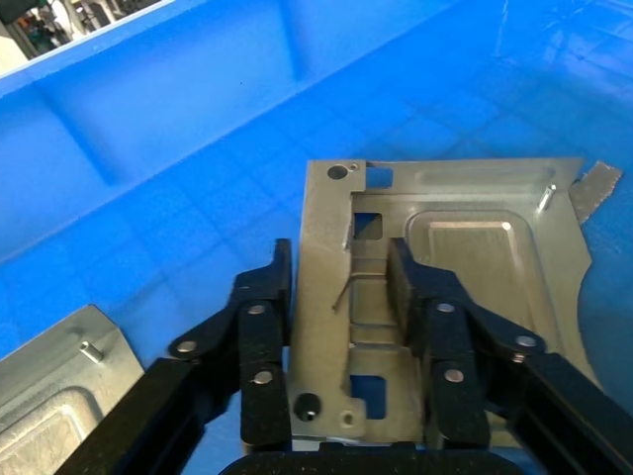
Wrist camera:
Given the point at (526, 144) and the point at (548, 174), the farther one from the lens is the point at (526, 144).
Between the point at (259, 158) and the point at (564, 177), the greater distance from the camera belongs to the point at (259, 158).
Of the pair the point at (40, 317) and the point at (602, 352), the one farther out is the point at (40, 317).
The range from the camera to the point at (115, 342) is 0.228 m.
